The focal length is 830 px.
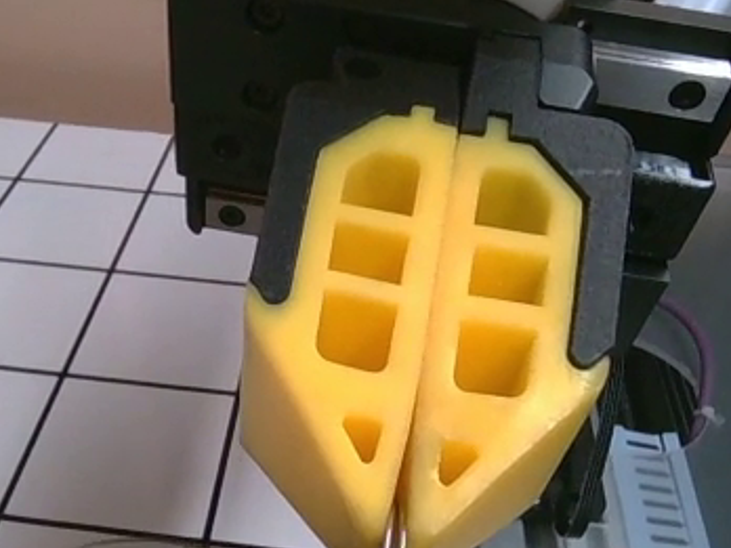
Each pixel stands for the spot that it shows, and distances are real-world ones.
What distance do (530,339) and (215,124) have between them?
0.076 metres

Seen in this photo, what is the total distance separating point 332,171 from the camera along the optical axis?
0.404 ft

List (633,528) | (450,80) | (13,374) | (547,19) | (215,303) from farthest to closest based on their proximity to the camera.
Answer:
(215,303) → (13,374) → (633,528) → (547,19) → (450,80)

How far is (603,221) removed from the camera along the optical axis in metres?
0.124

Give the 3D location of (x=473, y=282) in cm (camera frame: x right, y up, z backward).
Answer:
(1.5, -0.1, -12.3)

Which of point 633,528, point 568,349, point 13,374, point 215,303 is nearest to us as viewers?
point 568,349

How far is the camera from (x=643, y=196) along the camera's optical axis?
0.161m

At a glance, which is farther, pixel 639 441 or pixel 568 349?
pixel 639 441

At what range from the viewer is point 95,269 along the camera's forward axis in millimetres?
530

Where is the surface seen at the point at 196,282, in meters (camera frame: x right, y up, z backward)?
(-0.109, -0.006, -0.529)

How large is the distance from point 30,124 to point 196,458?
0.393 meters

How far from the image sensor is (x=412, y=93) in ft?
0.435

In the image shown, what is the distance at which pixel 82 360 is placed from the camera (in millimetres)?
461

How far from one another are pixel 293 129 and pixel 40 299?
42.1 centimetres

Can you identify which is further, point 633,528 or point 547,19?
point 633,528

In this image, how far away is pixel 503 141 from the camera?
0.423ft

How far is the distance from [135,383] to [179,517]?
0.097 m

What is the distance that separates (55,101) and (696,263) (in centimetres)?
54.3

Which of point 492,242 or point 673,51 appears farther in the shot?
point 673,51

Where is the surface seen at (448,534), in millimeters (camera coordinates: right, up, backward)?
(11, -34, -106)

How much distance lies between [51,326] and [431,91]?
0.404 m

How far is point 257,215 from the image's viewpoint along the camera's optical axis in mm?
179

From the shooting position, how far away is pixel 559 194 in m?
0.125
